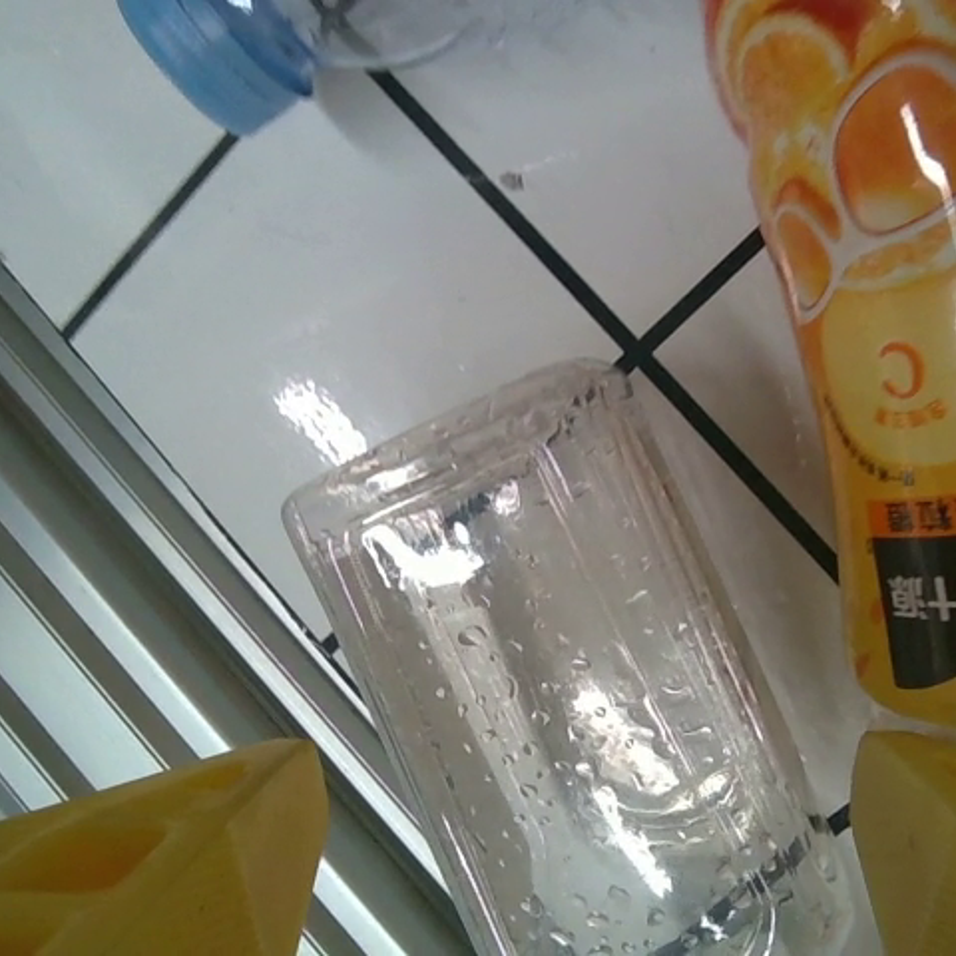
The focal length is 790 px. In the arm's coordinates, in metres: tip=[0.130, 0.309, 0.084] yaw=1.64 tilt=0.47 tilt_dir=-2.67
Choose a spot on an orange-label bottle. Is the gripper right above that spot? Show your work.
Orange-label bottle: pixel (949, 359)
Spot straight below the gripper: (653, 636)
Offset right in the image ≈ 0.045 m
Offset up in the image ≈ 0.050 m
Image right, in the arm's axes = (cos(yaw), sin(yaw)) = (cos(1.64), sin(1.64)) = (-0.069, 0.998)
Image up, in the arm's axes = (-sin(yaw), cos(yaw)) = (-0.998, -0.069)
Move = offset right × image right + offset up × image up = 0.045 × (-0.069, 0.998) + 0.050 × (-0.998, -0.069) = (-0.053, 0.041) m
Target = tip + move = (0.130, 0.309) + (-0.053, 0.041) = (0.077, 0.350) m
Length of the move = √((-0.053)² + 0.041²) = 0.067 m
Lined up (within 0.02 m)? 0.067 ≥ 0.02, so no
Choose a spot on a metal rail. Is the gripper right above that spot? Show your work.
Metal rail: pixel (92, 498)
Spot straight below the gripper: (653, 636)
Offset right in the image ≈ -0.137 m
Offset up in the image ≈ 0.032 m
Image right, in the arm's axes = (cos(yaw), sin(yaw)) = (cos(1.64), sin(1.64)) = (-0.069, 0.998)
Image up, in the arm's axes = (-sin(yaw), cos(yaw)) = (-0.998, -0.069)
Move = offset right × image right + offset up × image up = -0.137 × (-0.069, 0.998) + 0.032 × (-0.998, -0.069) = (-0.022, -0.139) m
Target = tip + move = (0.130, 0.309) + (-0.022, -0.139) = (0.108, 0.170) m
Length of the move = √((-0.022)² + (-0.139)²) = 0.141 m
Lined up (within 0.02 m)? 0.141 ≥ 0.02, so no
